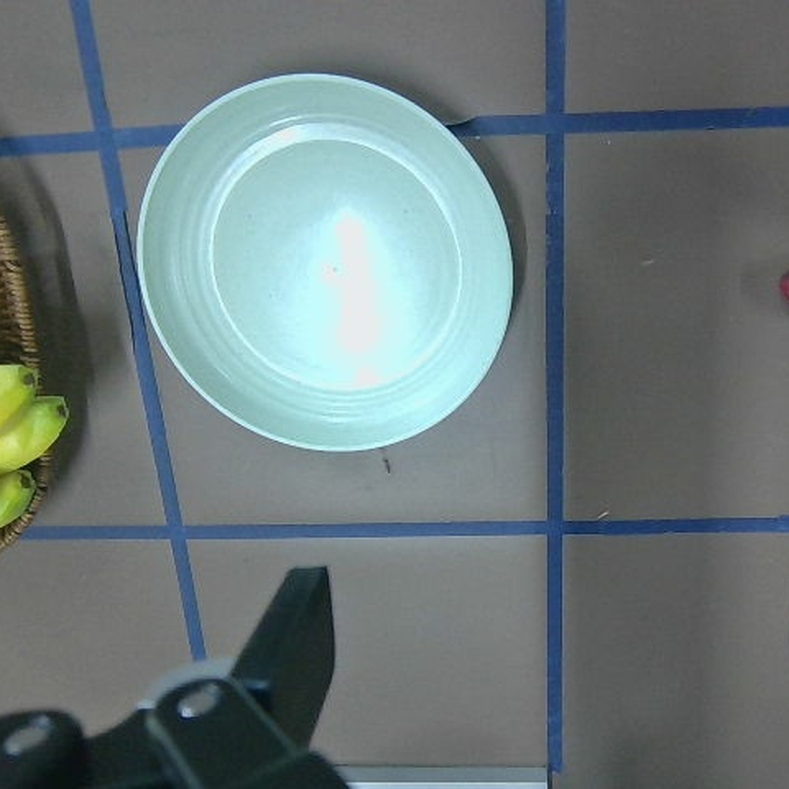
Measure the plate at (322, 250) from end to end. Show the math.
Real size ≈ 19.5 cm
Endpoints: (324, 74), (324, 449)
Size in pixels = 449 - 74 = 375 px
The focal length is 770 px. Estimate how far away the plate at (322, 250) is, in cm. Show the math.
Depth = focal length × real size / size in pixels = 770 × 19.5 / 375 = 40.0 cm
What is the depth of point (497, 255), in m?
0.403
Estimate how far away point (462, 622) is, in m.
0.502
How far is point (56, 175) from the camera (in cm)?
41.2
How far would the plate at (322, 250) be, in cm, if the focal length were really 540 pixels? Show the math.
Depth = focal length × real size / size in pixels = 540 × 19.5 / 375 = 28.1 cm
